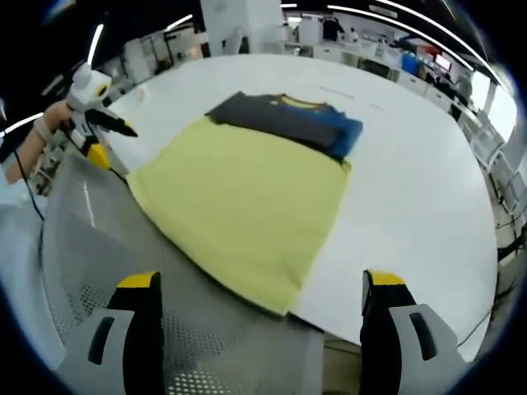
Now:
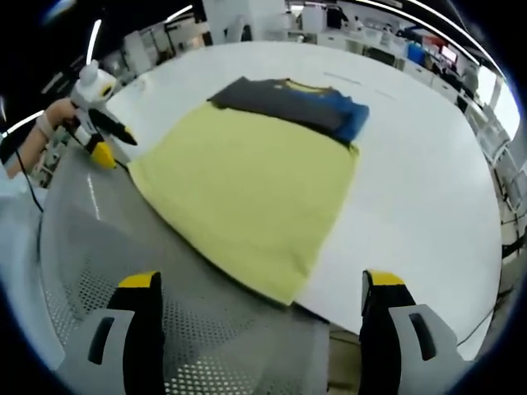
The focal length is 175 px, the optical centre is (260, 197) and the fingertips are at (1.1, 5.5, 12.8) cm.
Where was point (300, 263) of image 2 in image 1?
[293, 275]
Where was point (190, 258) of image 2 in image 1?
[188, 270]
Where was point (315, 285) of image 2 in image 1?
[309, 297]
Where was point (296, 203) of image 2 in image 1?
[289, 218]
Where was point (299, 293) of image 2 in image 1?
[293, 304]
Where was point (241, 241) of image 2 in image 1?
[237, 254]
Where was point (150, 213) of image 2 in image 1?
[148, 226]
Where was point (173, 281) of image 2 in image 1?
[171, 291]
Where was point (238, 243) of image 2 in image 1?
[234, 257]
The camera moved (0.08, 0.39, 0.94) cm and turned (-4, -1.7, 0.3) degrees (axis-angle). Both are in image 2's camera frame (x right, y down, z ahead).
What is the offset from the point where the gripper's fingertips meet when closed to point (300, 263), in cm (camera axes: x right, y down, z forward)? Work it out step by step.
Same point in image 1: (293, 275)
Lens distortion: small
Corrected for the turn = (293, 275) rotated by (4, 1.7, -0.3) degrees = (298, 261)
Shift in x = 298 - 300 = -2 px, too small to triangulate
Depth ≈ 16.8 cm
Right of the camera ≈ 4.1 cm
Down from the camera ≈ 6.8 cm
From the fingertips = (right, down, depth) - fingertips = (4.1, 6.8, 16.8) - (1.1, 5.5, 12.8) = (3.0, 1.3, 4.0) cm
If I closed now, would that point be between the fingertips? no
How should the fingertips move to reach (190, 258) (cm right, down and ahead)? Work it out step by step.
Same point in image 1: (188, 270)
Lens distortion: too large to triangulate
Depth ≈ 18.8 cm
Right of the camera ≈ -8.4 cm
Down from the camera ≈ 7.3 cm
From the fingertips = (right, down, depth) - fingertips = (-8.4, 7.3, 18.8) - (1.1, 5.5, 12.8) = (-9.5, 1.8, 6.0) cm
If I closed now, would that point be between the fingertips? no
